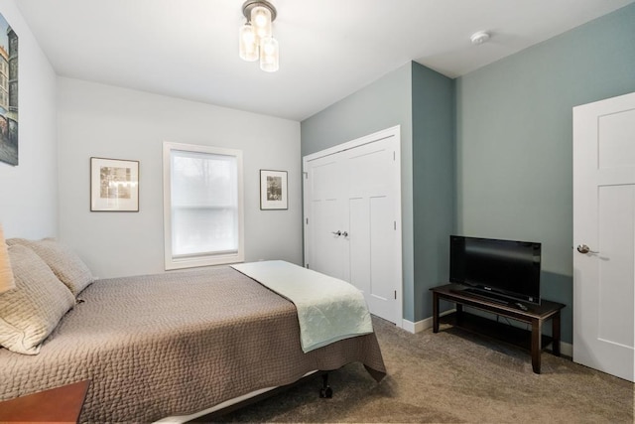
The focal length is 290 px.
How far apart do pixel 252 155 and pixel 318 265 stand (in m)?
1.83

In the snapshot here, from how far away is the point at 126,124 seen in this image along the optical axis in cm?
329

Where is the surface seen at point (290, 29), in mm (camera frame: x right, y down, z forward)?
(-214, -1429, 2275)

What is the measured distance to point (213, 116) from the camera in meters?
3.82

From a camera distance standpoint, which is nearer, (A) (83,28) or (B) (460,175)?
(A) (83,28)

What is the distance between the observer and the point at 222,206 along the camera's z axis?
12.9ft

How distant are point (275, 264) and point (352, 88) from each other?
7.20 feet

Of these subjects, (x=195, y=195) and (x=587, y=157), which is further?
(x=195, y=195)

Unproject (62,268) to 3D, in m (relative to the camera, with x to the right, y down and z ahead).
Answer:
(-1.61, 0.36, 1.83)

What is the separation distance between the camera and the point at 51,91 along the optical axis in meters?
2.79

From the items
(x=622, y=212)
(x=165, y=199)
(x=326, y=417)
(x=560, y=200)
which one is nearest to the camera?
(x=326, y=417)

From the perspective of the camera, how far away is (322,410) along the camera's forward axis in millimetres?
1713

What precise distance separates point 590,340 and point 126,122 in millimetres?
4762

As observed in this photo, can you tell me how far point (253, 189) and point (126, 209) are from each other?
5.03ft

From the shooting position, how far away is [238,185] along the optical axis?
398 cm

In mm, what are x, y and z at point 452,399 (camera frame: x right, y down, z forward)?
(848, 1174, 1819)

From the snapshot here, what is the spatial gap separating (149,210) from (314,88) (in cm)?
239

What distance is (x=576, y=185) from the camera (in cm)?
222

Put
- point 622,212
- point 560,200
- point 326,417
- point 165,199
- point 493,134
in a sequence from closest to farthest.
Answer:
point 326,417 → point 622,212 → point 560,200 → point 493,134 → point 165,199

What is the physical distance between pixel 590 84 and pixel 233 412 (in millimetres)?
3460

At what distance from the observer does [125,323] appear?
1.43 meters

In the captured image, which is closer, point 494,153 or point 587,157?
point 587,157

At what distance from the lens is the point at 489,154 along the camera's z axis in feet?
9.58
